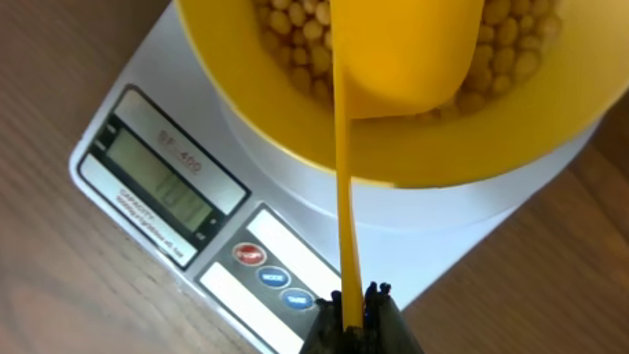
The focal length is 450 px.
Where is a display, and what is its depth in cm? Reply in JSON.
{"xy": [176, 197], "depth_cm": 19.3}
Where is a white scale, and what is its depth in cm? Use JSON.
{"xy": [222, 205], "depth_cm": 19.0}
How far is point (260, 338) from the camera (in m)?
0.21
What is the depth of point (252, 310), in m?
0.20
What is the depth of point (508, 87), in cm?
12.6
